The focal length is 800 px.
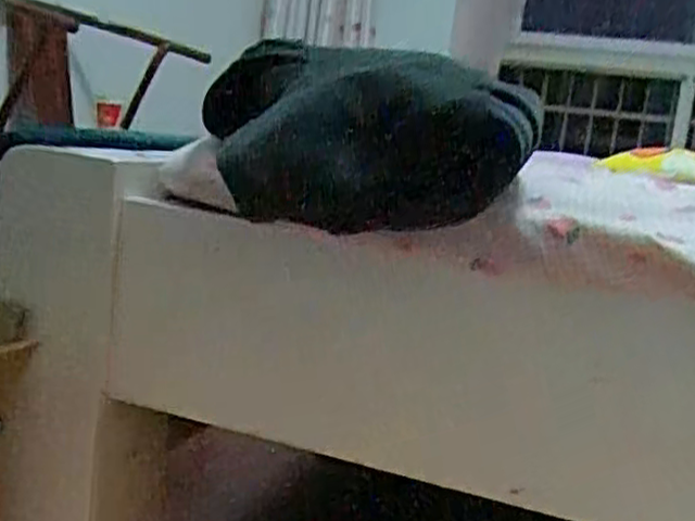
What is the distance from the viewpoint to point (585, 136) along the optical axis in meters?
2.75

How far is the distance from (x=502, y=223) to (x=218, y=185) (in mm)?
212

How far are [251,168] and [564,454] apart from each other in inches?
14.33

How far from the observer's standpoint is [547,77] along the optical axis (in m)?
2.37

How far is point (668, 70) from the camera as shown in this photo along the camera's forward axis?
257.1cm

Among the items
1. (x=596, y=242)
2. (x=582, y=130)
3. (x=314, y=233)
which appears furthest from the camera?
(x=582, y=130)

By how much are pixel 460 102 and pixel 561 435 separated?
1.045 feet

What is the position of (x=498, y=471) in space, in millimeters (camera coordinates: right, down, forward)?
(134, 187, 707)

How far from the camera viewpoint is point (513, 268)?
548 mm

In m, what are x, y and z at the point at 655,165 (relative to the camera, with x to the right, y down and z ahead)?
(0.505, -0.156, 1.304)

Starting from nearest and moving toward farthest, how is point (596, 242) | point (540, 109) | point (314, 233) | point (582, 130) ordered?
point (596, 242)
point (314, 233)
point (540, 109)
point (582, 130)

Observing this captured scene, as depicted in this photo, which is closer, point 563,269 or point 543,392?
point 563,269

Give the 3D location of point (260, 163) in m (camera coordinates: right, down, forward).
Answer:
(-0.063, -0.070, 0.580)

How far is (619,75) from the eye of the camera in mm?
2514

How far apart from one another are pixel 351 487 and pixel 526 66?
73.74 inches

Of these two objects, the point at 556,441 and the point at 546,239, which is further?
the point at 556,441

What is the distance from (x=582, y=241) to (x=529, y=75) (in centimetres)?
193.3

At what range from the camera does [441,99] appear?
0.52 metres

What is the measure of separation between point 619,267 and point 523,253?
0.06 meters

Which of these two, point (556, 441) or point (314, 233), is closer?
point (314, 233)

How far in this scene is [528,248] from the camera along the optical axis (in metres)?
0.54

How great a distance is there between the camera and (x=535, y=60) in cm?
224.4

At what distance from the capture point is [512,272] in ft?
1.81
